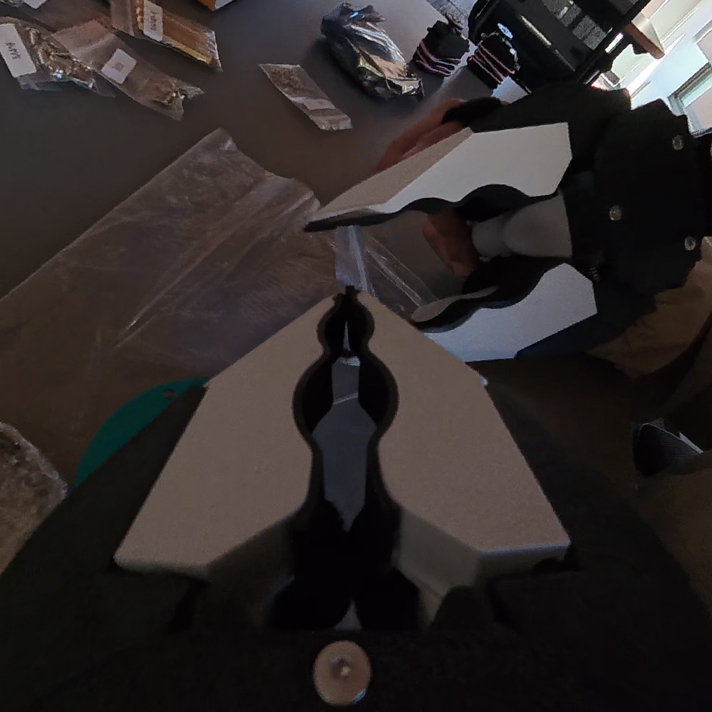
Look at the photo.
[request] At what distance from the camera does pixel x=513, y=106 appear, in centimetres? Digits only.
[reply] 16.3
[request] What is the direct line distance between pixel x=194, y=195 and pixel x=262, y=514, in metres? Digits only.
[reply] 0.196
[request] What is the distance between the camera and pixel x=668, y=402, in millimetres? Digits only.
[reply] 377
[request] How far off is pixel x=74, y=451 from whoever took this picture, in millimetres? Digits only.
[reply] 151
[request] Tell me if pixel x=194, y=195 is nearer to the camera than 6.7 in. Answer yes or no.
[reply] No.
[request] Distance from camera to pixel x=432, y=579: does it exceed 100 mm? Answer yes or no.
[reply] No.
